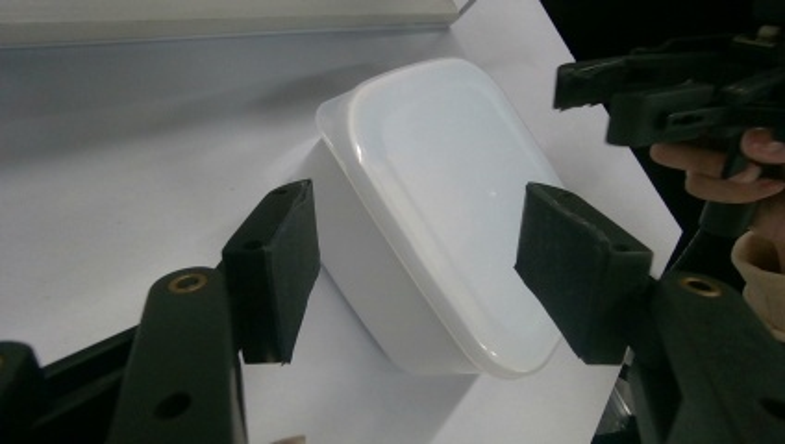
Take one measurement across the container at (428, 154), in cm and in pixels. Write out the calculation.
Actual size ≈ 13.7 cm
Edge pixels: (436, 60), (436, 372)
Size in the image = 372 − 60 = 312 px
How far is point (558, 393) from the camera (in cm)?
24.7
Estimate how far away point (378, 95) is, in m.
0.149
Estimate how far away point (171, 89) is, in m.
0.169
